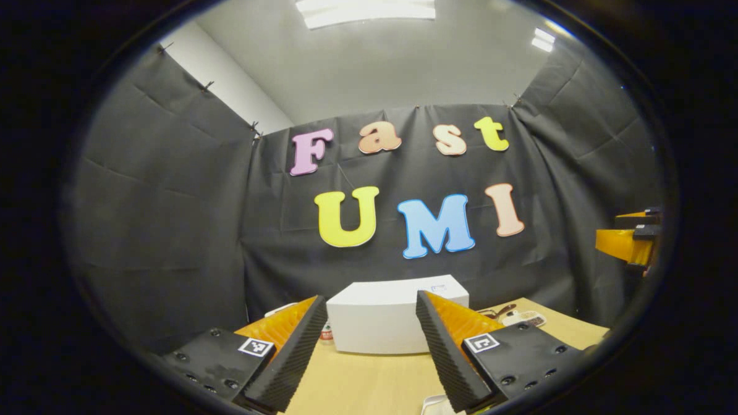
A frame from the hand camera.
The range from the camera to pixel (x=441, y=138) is 1.07 m.
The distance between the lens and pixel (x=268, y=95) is 2.15 m.
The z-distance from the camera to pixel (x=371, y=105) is 2.50 m.
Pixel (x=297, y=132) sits 1.27 m from the camera.
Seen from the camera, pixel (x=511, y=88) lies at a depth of 1.61 m.
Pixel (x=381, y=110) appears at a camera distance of 1.22 m.
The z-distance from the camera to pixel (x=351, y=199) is 1.03 m.
